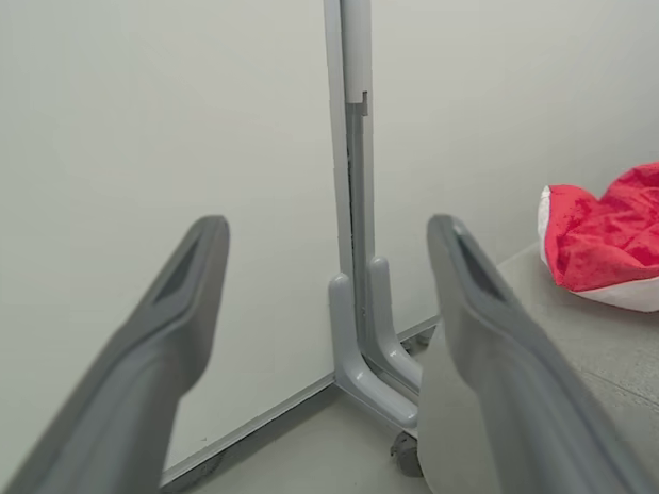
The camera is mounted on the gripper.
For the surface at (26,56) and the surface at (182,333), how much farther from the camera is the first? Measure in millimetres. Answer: About 373 mm
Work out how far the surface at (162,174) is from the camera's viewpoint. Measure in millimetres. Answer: About 567 mm
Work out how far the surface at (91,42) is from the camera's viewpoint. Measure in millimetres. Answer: About 483 mm
